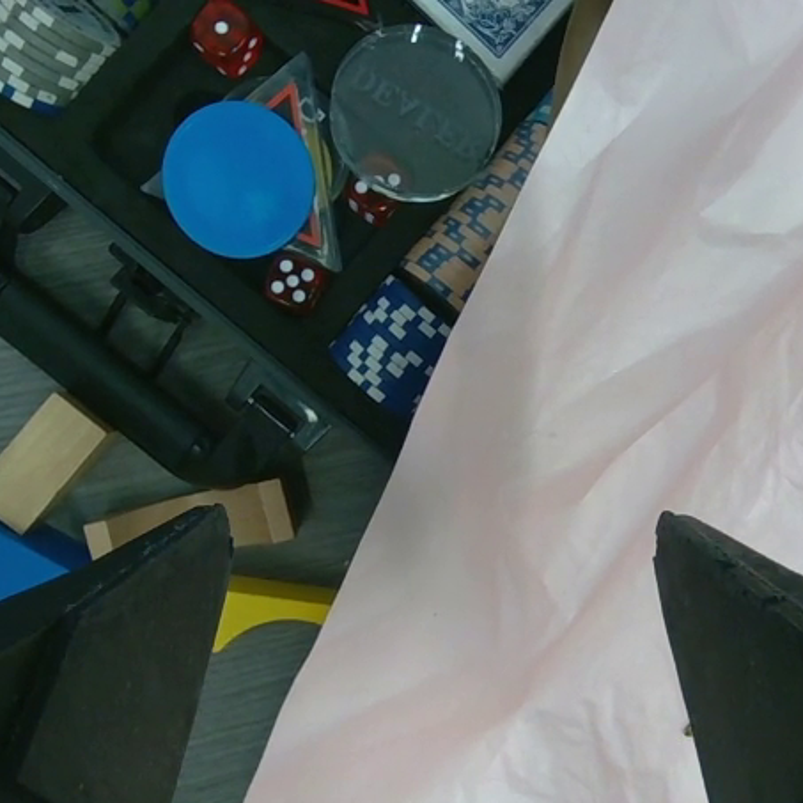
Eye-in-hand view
Q1. Drag the black case at (38, 163) horizontally toward the nearest side edge of the frame. Which of its sides is at the back, right or left?
A1. right

Q2. If the gripper must move away from the wooden block at (59, 442), should it shift left or right in this view?
A2. right

Q3. Taking leftward in the camera view as positive, is the sideways position of the wooden block at (59, 442) minus that of the gripper positive or negative?
A3. positive

